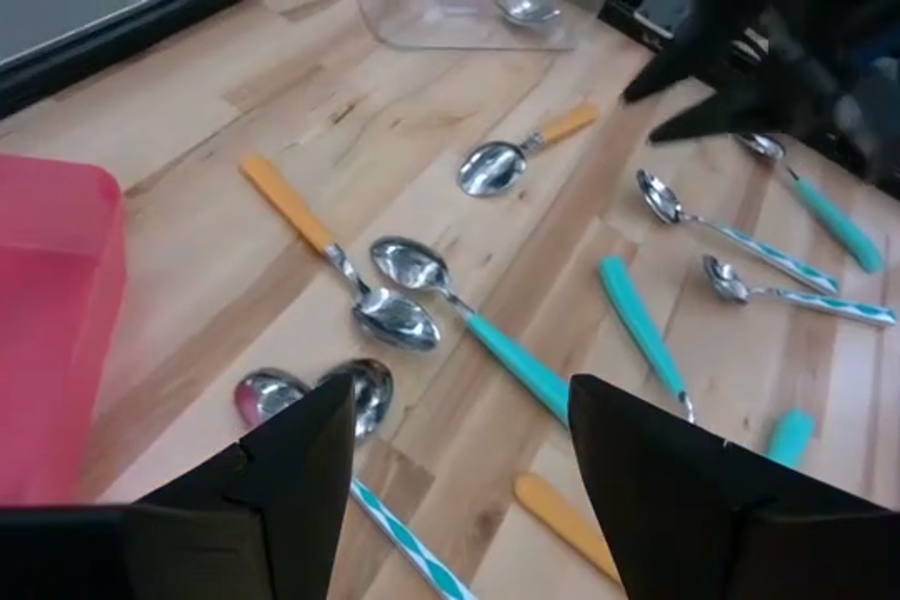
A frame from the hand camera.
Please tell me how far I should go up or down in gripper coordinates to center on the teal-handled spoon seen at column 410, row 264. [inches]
Down: 1.7in.
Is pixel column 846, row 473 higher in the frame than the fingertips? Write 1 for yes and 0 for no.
0.
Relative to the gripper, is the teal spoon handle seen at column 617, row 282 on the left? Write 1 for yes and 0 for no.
0
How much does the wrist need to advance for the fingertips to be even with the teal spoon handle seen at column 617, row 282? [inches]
11.2in.
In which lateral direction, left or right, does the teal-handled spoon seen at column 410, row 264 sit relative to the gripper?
Left.
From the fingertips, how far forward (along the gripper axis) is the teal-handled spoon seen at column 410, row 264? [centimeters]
25.9cm.
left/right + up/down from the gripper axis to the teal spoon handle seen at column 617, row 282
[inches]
Right: 5.5in, then down: 2.5in.
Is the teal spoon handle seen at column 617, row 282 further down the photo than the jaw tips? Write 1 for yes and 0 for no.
0.
